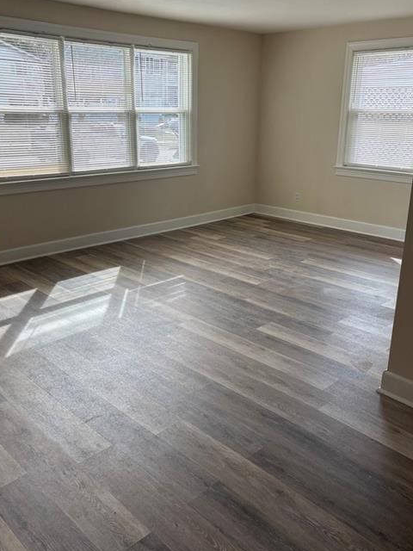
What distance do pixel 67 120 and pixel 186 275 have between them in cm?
204

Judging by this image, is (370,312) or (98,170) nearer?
(370,312)

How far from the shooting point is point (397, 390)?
8.36ft

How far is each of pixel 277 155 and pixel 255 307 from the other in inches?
142

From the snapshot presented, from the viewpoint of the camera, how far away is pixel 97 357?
296 cm

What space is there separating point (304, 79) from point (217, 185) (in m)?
1.80

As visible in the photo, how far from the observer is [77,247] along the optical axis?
5.15 m

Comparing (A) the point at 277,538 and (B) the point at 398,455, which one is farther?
(B) the point at 398,455

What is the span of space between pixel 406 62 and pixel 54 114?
390cm

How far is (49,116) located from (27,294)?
1.86m

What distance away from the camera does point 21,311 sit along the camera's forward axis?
3.59 metres

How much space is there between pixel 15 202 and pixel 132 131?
62.2 inches

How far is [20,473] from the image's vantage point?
6.72ft

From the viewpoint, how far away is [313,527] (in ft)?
5.85

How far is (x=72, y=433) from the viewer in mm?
2286

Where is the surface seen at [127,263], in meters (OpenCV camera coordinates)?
(-0.80, -0.13, 4.76)

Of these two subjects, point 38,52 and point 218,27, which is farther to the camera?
point 218,27

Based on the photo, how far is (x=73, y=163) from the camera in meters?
4.90

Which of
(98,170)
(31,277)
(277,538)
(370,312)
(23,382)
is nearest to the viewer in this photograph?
(277,538)

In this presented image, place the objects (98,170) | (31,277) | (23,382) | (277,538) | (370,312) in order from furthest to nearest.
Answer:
(98,170), (31,277), (370,312), (23,382), (277,538)

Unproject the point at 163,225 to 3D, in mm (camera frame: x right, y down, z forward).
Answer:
(-552, -644, 5946)

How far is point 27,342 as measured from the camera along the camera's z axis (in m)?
3.14

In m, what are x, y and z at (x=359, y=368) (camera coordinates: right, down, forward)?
(0.93, 0.56, 2.85)
